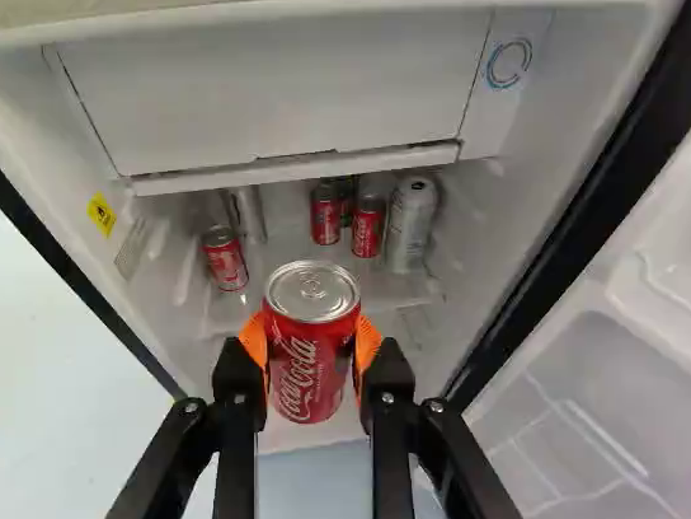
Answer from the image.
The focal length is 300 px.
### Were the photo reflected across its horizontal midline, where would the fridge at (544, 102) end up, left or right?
Right.

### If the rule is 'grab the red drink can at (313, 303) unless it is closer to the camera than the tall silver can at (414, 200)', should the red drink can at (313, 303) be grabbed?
No.

